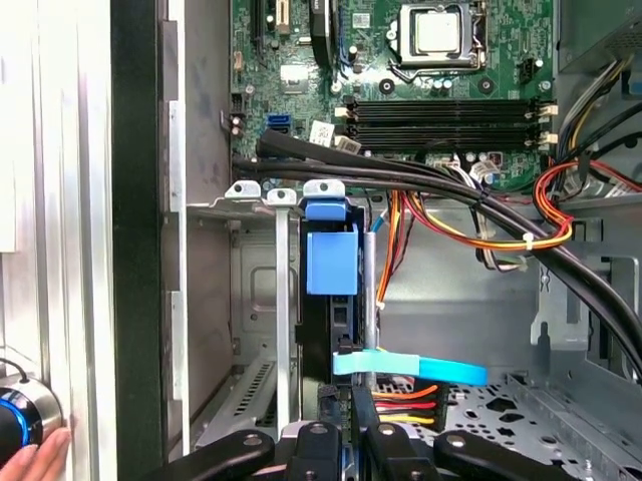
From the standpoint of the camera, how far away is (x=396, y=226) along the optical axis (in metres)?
0.25

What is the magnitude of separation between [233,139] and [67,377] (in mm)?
248

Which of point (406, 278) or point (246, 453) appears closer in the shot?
point (246, 453)

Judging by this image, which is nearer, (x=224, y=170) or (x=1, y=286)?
(x=224, y=170)

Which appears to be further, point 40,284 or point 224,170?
point 40,284

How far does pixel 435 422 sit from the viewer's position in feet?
0.56

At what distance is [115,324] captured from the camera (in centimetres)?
15.3

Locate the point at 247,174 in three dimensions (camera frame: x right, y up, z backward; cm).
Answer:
(-5.5, 5.2, -29.3)

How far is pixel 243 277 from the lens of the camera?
0.32m

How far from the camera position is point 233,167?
300 millimetres

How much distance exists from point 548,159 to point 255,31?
24.3cm

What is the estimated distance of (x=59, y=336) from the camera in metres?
0.34

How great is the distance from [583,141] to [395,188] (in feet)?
0.51

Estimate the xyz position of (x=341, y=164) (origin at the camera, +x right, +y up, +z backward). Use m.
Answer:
(0.012, 0.048, -0.237)

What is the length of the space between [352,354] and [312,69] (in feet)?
0.76

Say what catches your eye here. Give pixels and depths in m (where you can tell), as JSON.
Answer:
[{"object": "blue flat cable", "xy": [412, 369]}, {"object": "disk", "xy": [342, 327], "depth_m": 0.171}]

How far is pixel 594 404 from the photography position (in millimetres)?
252

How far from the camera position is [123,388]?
0.503ft
